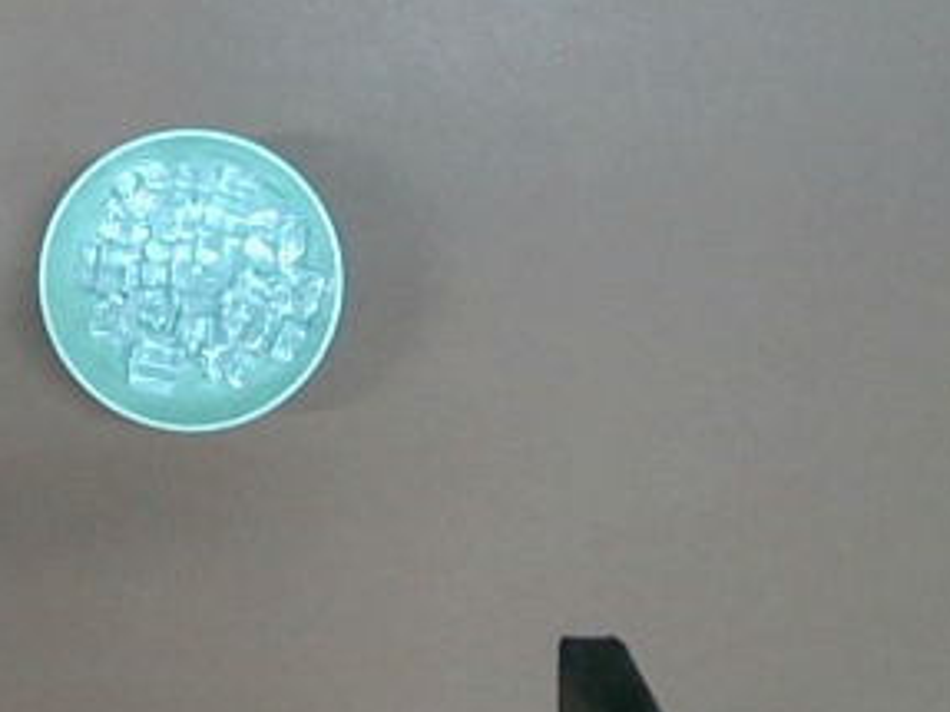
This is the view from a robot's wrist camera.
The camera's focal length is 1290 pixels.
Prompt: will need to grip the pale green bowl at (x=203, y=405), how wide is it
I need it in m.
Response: 0.136 m

